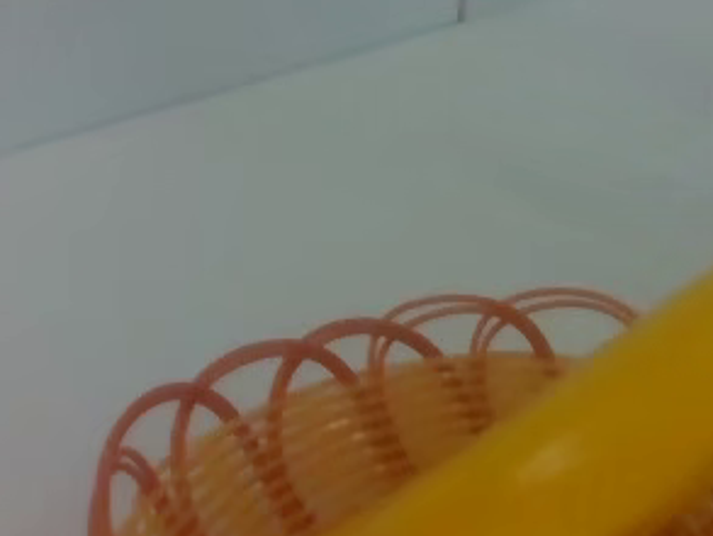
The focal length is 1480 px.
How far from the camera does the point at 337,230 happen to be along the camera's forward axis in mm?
495

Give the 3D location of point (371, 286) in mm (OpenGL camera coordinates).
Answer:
(5, -6, -461)

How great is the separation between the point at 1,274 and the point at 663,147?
269mm

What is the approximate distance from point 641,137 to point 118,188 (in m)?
0.21

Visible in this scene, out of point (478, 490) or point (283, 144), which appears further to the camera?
point (283, 144)

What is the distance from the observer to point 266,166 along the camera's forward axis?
1.767ft

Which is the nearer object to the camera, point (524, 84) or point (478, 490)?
point (478, 490)

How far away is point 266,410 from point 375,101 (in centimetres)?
30.9

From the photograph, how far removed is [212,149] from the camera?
1.800 feet

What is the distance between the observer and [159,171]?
527 mm

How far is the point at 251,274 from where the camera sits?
0.46 m

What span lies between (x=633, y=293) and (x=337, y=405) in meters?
0.17

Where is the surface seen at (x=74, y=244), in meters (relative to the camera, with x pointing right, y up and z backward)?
(-0.090, 0.007, -0.472)

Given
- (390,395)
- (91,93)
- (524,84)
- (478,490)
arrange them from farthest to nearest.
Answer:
1. (524,84)
2. (91,93)
3. (390,395)
4. (478,490)

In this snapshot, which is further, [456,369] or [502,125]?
[502,125]

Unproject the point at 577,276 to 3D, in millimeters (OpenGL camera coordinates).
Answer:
(71, -3, -478)

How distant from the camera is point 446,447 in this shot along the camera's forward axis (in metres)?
0.34

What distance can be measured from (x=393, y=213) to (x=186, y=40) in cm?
12.0

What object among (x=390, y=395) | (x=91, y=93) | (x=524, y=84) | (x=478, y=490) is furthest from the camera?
(x=524, y=84)

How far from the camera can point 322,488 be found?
319 millimetres

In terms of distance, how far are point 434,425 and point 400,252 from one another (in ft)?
0.50

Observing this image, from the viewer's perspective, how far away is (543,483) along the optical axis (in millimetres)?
285

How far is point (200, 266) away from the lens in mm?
464
